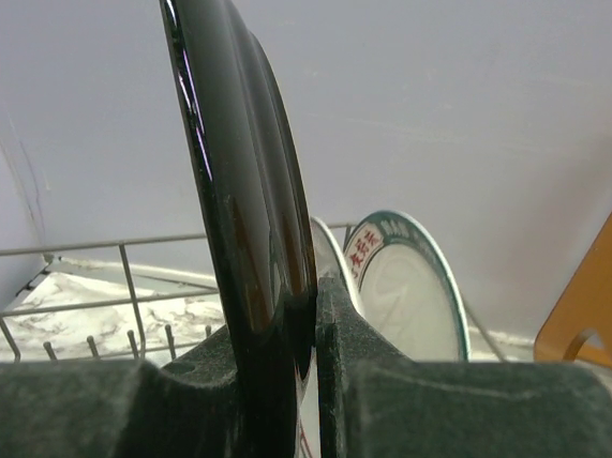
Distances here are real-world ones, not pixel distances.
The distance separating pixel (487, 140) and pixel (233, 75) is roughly 37.1 cm.
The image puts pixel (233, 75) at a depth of 8.0 cm.
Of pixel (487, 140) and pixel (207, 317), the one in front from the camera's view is pixel (487, 140).
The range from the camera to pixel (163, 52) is 41.0 cm.
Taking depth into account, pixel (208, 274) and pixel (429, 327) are 34.9 cm apart.
